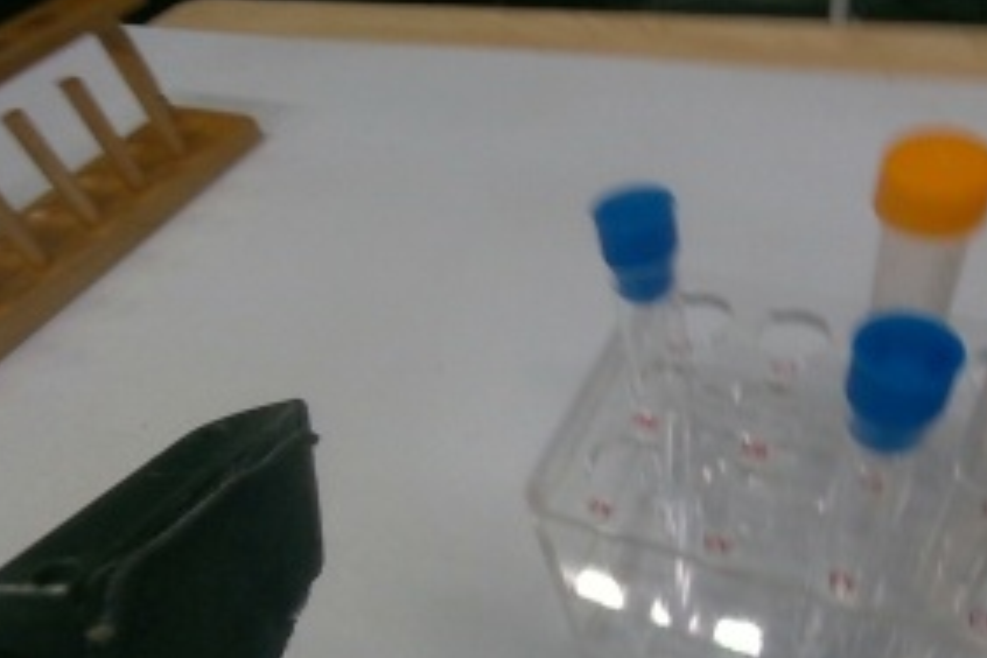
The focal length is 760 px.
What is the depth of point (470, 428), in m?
0.27
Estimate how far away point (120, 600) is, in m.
0.06
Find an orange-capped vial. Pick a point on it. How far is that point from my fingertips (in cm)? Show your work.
Where the fingertips would meet: pixel (667, 431), depth ≈ 11.2 cm
Orange-capped vial: pixel (939, 162), depth ≈ 13.6 cm
Forward = object depth − fingertip depth = 13.6 − 11.2 = 2.4 cm
Right of the fingertips ≈ 5.1 cm
Down from the fingertips ≈ -4.7 cm
Total distance = √(forward² + right² + down²) = √(2.4² + 5.1² + (-4.7)²) = 7.3 cm
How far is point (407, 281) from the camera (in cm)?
32.8
